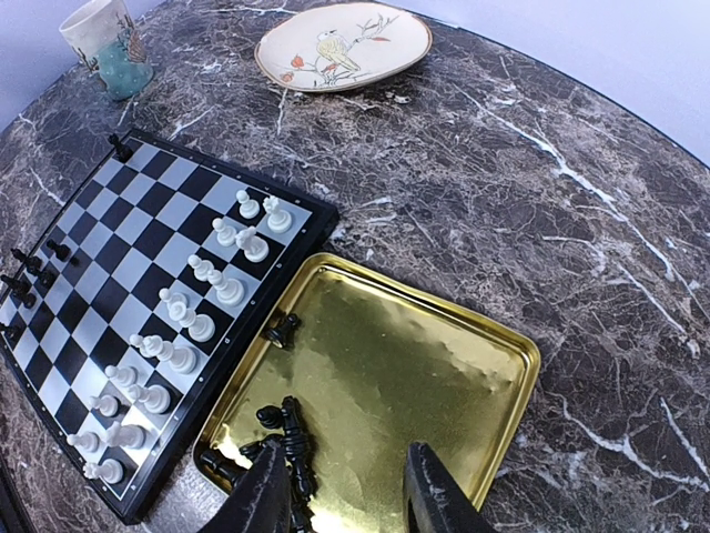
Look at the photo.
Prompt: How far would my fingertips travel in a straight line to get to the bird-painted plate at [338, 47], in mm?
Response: Roughly 428 mm.

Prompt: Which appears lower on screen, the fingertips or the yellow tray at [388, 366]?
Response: The fingertips.

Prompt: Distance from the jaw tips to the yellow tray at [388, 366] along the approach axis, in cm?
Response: Roughly 12.4 cm.

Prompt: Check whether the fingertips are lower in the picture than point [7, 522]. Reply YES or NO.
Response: NO.

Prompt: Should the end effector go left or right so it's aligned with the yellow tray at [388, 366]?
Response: Right.

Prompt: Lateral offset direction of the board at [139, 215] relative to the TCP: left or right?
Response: Left.

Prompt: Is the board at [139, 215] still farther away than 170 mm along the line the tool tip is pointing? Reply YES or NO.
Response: YES.

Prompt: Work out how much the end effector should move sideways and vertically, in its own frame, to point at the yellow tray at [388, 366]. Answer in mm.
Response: 27 mm right, then 72 mm down.

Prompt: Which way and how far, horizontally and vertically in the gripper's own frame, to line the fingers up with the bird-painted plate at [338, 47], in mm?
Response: 9 mm left, then 149 mm up.

